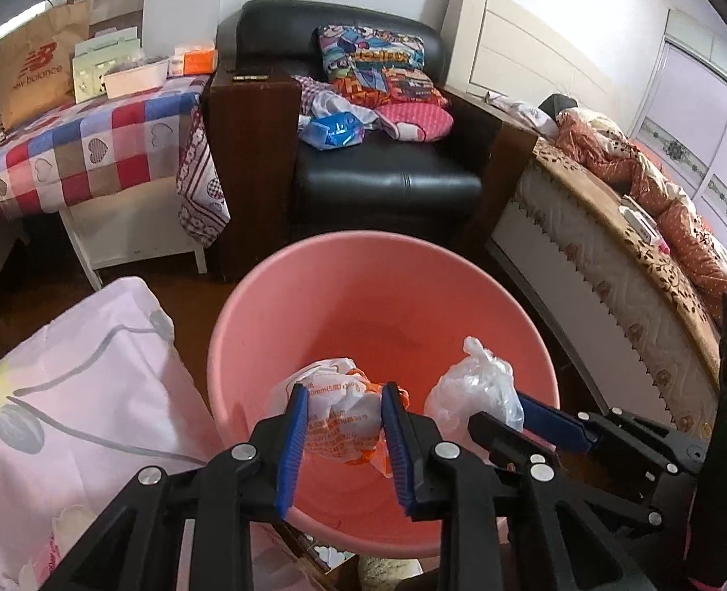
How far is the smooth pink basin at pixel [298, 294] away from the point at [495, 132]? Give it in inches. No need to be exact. about 32 inches
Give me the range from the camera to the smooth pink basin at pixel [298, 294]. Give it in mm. about 245 millimeters
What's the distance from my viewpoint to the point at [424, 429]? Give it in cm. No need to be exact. about 9 centimeters
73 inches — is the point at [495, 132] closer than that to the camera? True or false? true
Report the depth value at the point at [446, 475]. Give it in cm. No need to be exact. about 7 centimeters
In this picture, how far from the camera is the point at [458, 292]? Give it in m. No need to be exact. about 0.26 meters
